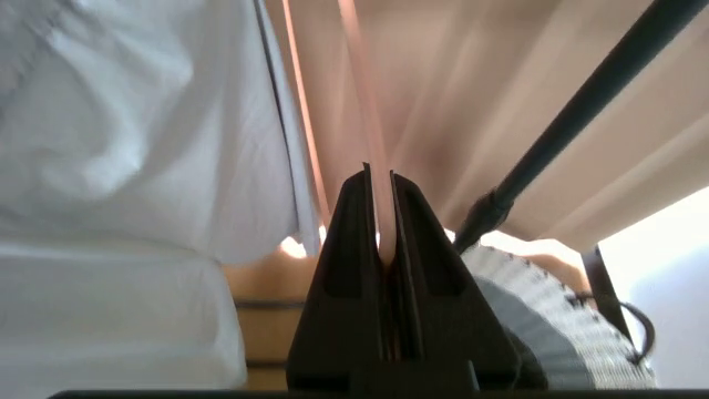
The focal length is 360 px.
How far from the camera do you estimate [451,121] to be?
2.209 ft

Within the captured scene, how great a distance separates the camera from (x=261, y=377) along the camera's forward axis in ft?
3.08

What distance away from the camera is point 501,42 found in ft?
1.69

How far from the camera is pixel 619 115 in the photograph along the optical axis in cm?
64.5

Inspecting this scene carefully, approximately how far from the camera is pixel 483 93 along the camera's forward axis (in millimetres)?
608

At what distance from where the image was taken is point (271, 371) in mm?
945

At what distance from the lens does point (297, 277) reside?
1.07m

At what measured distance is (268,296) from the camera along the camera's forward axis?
1.04 meters
